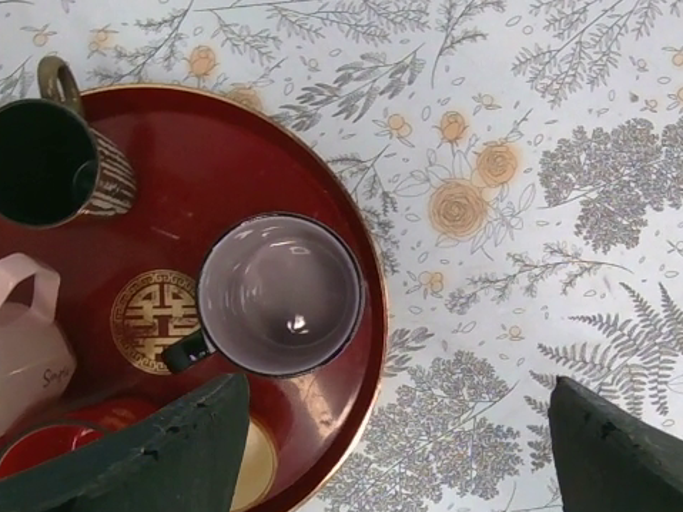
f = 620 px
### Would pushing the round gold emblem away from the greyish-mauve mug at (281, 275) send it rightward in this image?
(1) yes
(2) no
2

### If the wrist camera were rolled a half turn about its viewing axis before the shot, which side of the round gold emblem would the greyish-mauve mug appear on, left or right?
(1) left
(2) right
1

